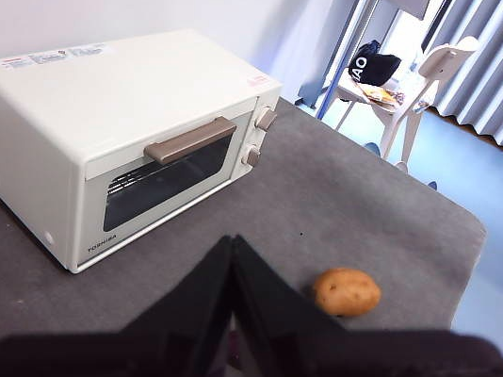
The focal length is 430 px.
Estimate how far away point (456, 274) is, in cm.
72.4
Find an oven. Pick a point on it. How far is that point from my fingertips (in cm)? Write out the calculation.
Where the fingertips would meet: pixel (234, 266), depth: about 12.3 cm
Oven: pixel (126, 139), depth: about 44.4 cm
Forward = object depth - fingertip depth = 44.4 - 12.3 = 32.1 cm
Right of the fingertips: about -11.0 cm
Down from the fingertips: about -5.5 cm
Straight-line distance = sqrt(forward^2 + right^2 + down^2) = sqrt(32.1^2 + (-11.0)^2 + (-5.5)^2) = 34.4 cm
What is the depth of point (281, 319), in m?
0.081
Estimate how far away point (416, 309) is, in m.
0.639
